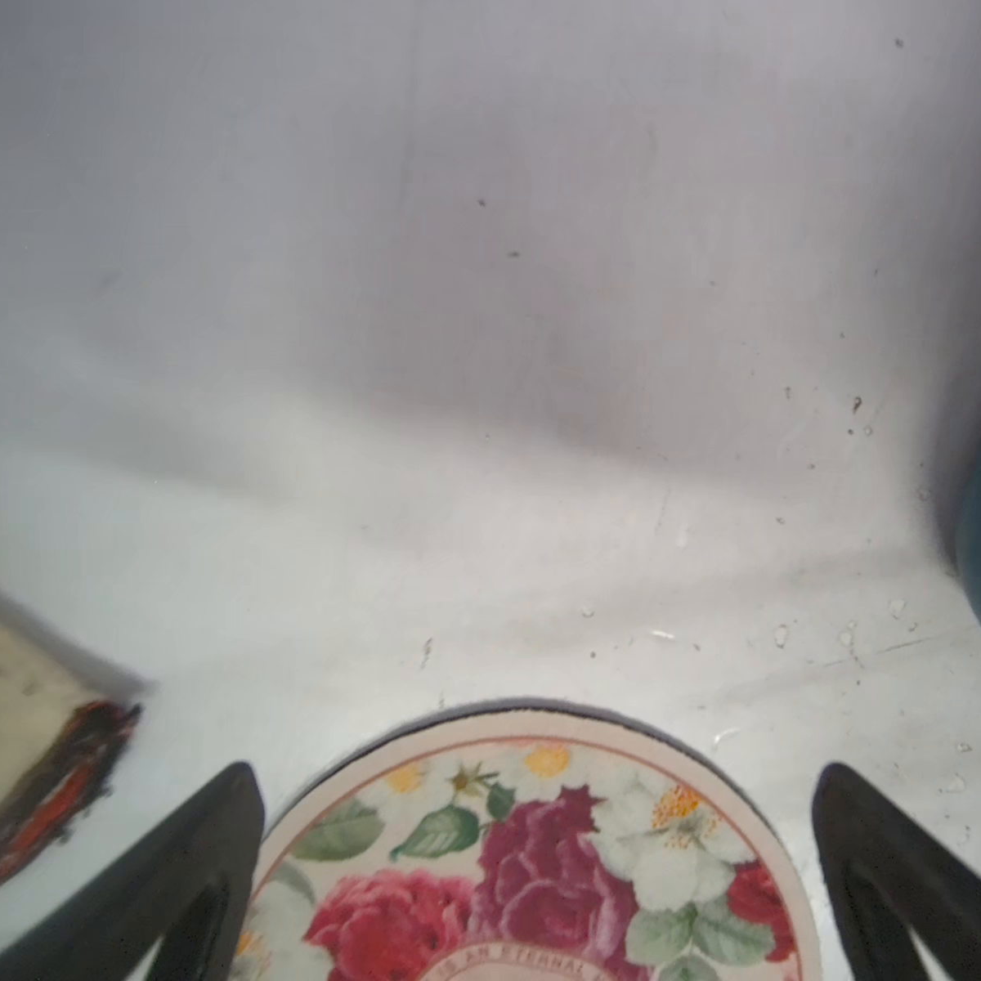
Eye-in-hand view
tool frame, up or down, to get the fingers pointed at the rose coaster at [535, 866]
down
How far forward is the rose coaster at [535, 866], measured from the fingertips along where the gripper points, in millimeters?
29
